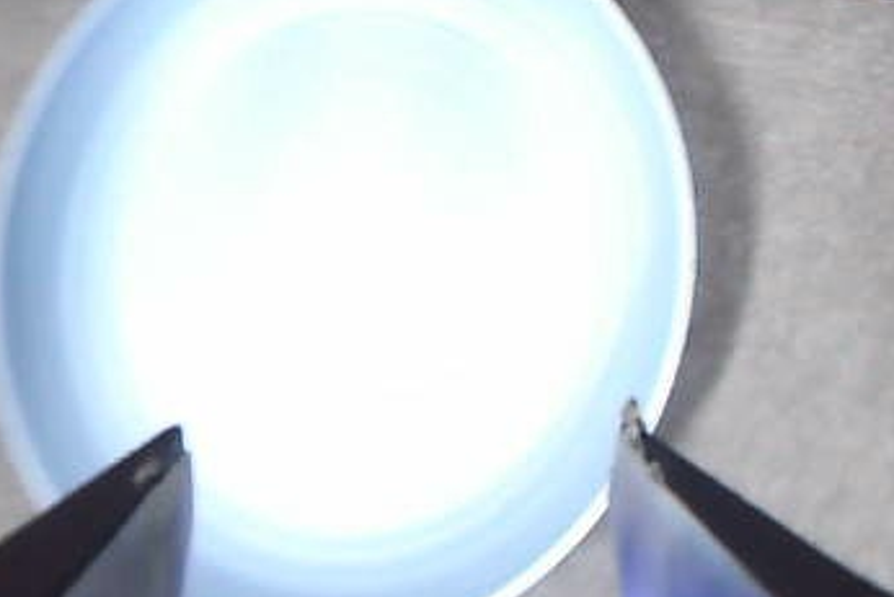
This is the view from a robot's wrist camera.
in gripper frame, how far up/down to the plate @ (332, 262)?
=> down 0.053 metres
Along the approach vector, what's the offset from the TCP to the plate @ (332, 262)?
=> 0.194 metres
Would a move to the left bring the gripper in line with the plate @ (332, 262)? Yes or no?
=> yes
